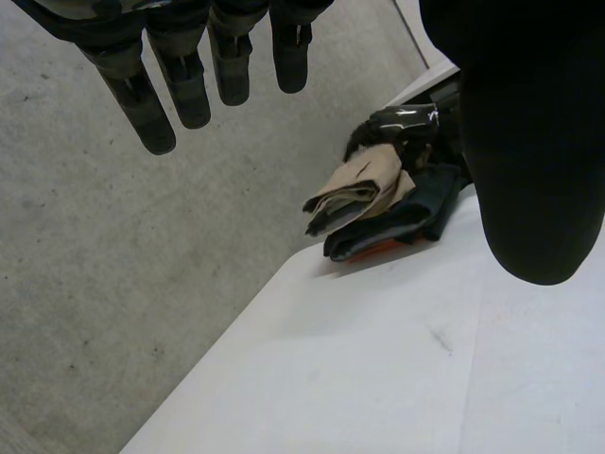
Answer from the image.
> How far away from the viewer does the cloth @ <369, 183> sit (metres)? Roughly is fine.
0.57 metres
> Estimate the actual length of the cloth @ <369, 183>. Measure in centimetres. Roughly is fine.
17 centimetres
